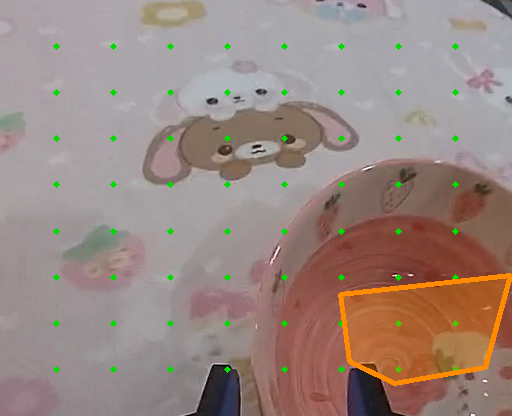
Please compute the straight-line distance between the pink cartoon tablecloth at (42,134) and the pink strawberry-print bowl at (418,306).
17.7 cm
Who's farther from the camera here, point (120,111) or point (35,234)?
point (120,111)
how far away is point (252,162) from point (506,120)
16.5 cm
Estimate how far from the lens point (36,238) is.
17.8 cm
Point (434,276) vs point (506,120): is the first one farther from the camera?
no
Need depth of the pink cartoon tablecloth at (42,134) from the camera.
20.1 cm
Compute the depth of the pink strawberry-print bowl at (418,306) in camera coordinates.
18.1 cm
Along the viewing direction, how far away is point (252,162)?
21.2 cm
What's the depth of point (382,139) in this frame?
23.3 cm
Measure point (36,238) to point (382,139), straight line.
16.6 cm
